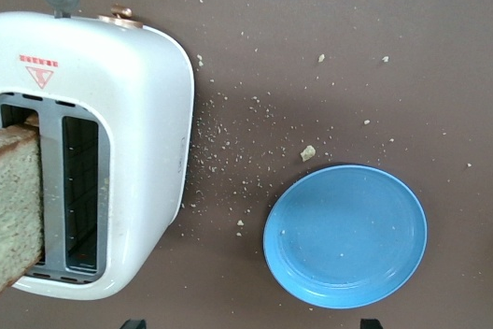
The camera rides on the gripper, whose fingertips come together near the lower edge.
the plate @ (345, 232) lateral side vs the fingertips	Right.
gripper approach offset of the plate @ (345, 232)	28.9 centimeters.
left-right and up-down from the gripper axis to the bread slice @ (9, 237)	Left: 17.6 centimeters / up: 2.1 centimeters.
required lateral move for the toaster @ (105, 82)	Left.
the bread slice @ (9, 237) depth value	25.0 centimeters.
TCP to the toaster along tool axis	8.4 centimeters.
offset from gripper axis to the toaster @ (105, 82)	Left: 10.4 centimeters / up: 12.6 centimeters.
